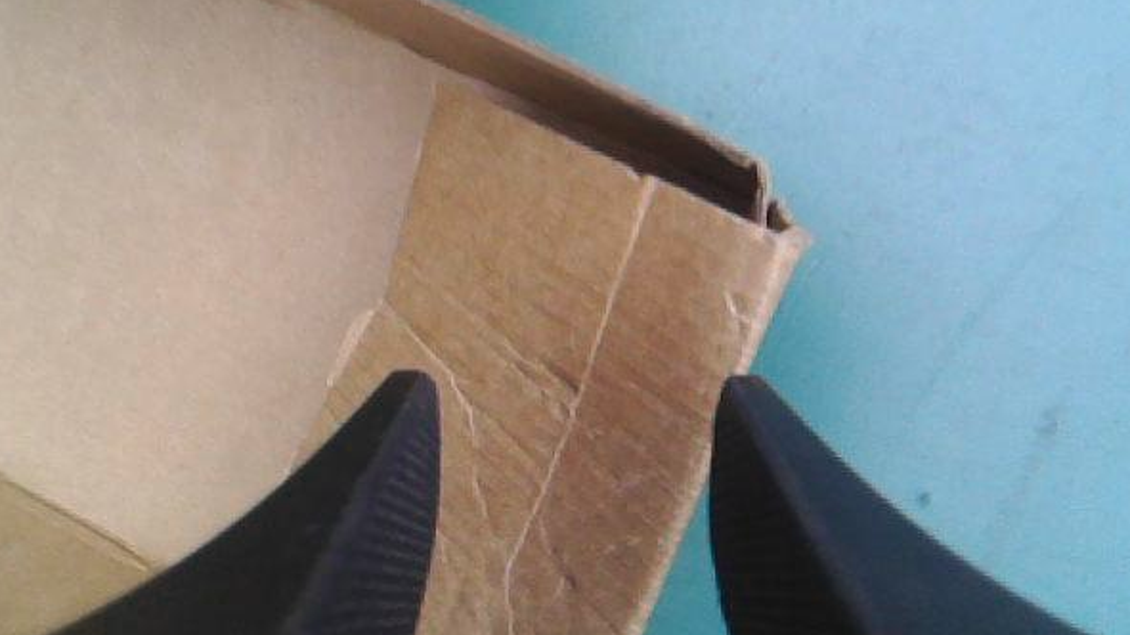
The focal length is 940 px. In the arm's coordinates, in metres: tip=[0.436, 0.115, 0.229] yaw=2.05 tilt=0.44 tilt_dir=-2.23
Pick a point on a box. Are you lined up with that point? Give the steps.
Box: pixel (262, 180)
Spot straight below the gripper: (668, 325)
Error right in the image ≈ -0.126 m
Error up in the image ≈ 0.040 m
Image right, in the arm's axes = (cos(yaw), sin(yaw)) = (cos(2.05), sin(2.05)) = (-0.461, 0.887)
Image up, in the arm's axes = (-sin(yaw), cos(yaw)) = (-0.887, -0.461)
Move = error right · image right + error up · image up = -0.126 · (-0.461, 0.887) + 0.040 · (-0.887, -0.461) = (0.023, -0.130) m
Target = tip + move = (0.436, 0.115) + (0.023, -0.130) = (0.459, -0.015) m
Distance to move = √(0.023² + (-0.130)²) = 0.132 m
Lined up (within 0.02 m)? 0.132 ≥ 0.02, so no
